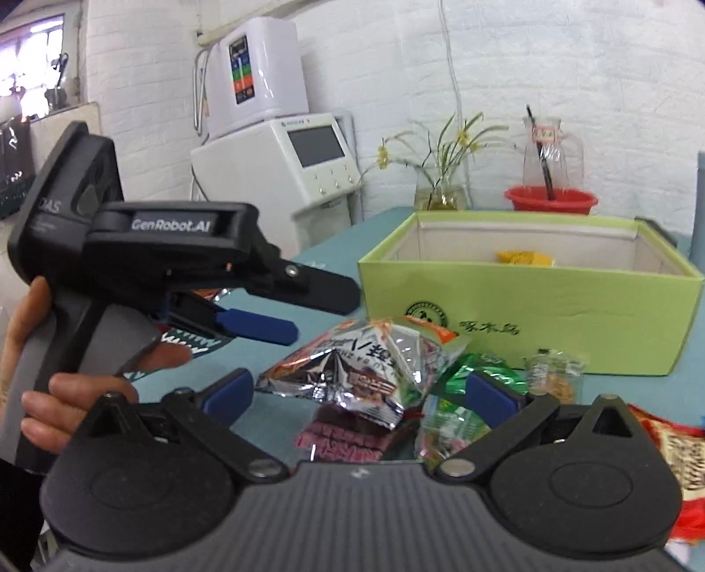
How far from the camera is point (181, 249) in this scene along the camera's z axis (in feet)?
0.348

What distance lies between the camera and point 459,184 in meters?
0.617

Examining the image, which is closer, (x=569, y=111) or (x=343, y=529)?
(x=343, y=529)

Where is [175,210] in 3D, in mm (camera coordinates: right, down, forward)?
(-70, -30, 105)

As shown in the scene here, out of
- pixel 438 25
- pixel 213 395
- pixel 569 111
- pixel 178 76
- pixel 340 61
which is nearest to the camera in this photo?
pixel 213 395

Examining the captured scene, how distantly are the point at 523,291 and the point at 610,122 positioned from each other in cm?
56.8

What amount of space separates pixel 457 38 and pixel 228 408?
0.787 m

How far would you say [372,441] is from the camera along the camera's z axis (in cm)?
16.3

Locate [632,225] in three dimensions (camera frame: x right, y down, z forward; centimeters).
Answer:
(29.7, -7.3, 26.7)

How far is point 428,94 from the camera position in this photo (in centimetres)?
64.8

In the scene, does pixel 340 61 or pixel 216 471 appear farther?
pixel 340 61

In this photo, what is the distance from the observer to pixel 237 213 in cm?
10.8

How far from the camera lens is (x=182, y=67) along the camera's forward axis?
0.785 m

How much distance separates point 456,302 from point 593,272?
0.343 ft

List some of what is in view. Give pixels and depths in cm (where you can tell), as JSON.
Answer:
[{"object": "chip bag", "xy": [352, 374], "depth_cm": 15.8}, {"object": "box", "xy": [528, 317], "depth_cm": 21.6}, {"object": "glossy green packet", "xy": [458, 414]}]

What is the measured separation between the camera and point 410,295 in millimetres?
253

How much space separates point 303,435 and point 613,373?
0.237 meters

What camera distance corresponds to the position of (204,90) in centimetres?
75.1
